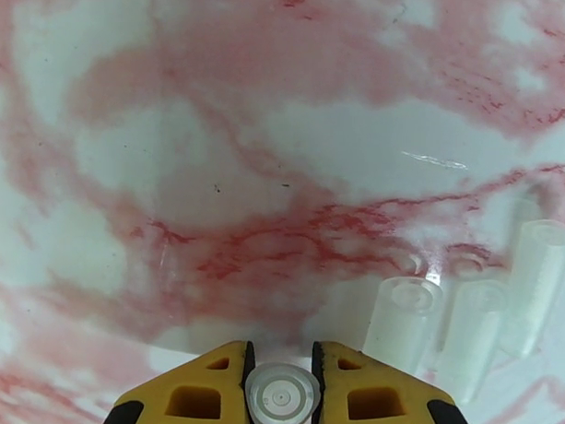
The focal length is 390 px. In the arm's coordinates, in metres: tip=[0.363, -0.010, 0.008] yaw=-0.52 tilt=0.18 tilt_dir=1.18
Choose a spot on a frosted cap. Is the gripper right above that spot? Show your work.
Frosted cap: at (281, 393)
Going straight down, the gripper lands at: (294, 359)
Offset right in the image ~ -0.003 m
Offset up in the image ~ 0.010 m (measured parallel to the ground, though from here the point appears below the landing spot)
Image right, in the arm's axes = (cos(yaw), sin(yaw)) = (cos(-0.52), sin(-0.52)) = (0.868, -0.497)
Image up, in the arm's axes = (-sin(yaw), cos(yaw)) = (0.497, 0.868)
Move = offset right * image right + offset up * image up = -0.003 * (0.868, -0.497) + 0.010 * (0.497, 0.868) = (0.002, 0.010) m
Target = tip + move = (0.363, -0.010) + (0.002, 0.010) = (0.365, 0.000) m
Distance to move = sqrt(0.002**2 + 0.010**2) = 0.010 m
Lined up (within 0.02 m)? 0.010 < 0.02, so yes
